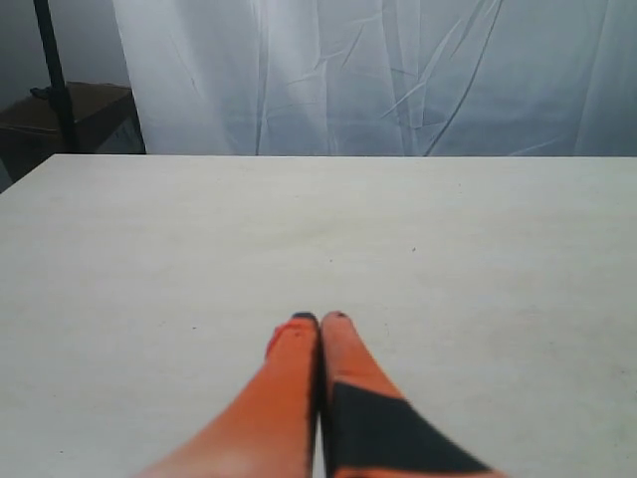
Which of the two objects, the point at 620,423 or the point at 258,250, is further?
the point at 258,250

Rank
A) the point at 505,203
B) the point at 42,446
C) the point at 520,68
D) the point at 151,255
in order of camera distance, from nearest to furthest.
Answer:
the point at 42,446 → the point at 151,255 → the point at 505,203 → the point at 520,68

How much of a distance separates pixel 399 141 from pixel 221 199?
35.7 cm

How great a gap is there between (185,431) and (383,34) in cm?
61.6

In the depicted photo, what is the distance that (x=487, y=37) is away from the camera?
0.728 m

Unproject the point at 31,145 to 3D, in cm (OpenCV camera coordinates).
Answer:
(-48.2, -12.0, 83.5)

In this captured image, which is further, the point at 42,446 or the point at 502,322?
the point at 502,322

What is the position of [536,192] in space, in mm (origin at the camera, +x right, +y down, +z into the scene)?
(262, -29, 588)

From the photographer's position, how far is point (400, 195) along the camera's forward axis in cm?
58.6

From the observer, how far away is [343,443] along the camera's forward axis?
67 mm

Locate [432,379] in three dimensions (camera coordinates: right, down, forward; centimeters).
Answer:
(8.1, 11.4, 34.6)

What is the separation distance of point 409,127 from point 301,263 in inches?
16.55

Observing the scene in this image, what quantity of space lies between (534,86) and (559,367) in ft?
1.746

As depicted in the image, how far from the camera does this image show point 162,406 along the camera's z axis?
332 mm

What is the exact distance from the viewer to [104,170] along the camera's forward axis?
66.2cm

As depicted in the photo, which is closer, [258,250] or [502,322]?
[502,322]

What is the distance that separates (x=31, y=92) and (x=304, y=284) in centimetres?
66.0

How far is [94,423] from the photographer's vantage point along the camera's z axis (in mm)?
322

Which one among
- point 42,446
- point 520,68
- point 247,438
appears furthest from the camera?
point 520,68

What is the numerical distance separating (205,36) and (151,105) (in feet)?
0.463

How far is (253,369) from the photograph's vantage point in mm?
358

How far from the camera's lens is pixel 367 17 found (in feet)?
2.382

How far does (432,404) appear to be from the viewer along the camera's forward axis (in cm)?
32.9
